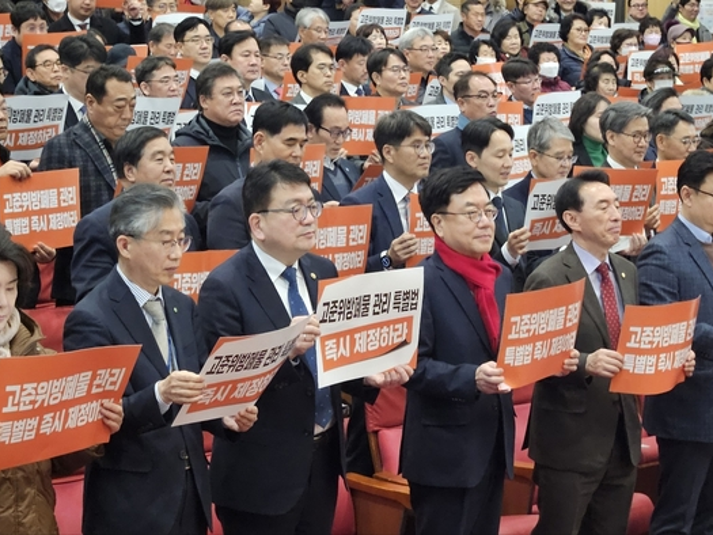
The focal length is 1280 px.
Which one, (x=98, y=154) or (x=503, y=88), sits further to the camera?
(x=503, y=88)

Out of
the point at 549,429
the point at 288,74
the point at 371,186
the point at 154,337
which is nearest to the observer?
the point at 154,337

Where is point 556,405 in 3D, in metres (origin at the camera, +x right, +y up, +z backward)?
(0.72, -0.50, -4.60)

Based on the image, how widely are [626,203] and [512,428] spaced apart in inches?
71.4

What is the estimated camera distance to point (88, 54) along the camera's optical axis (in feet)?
24.7

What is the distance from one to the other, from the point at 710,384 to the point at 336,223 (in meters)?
1.60

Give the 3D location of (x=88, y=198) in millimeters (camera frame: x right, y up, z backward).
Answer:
(-1211, 310, -5771)

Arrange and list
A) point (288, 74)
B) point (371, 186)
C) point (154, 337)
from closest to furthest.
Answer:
point (154, 337), point (371, 186), point (288, 74)

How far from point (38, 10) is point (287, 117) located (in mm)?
4816

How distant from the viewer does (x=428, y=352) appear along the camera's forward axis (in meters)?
4.32

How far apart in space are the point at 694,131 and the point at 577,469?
315 centimetres

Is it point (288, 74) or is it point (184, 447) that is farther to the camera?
point (288, 74)

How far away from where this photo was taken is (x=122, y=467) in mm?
3623

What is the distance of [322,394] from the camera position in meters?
4.20

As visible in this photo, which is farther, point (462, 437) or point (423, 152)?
point (423, 152)

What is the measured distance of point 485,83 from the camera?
7456mm

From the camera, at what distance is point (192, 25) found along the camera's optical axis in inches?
346

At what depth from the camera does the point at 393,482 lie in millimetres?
4939

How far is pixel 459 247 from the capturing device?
4410 millimetres

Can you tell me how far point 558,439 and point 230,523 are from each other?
1.23 metres

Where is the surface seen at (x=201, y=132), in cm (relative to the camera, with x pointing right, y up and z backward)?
(-76, 66, -623)

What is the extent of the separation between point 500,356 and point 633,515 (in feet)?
6.10

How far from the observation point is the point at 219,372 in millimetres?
3534
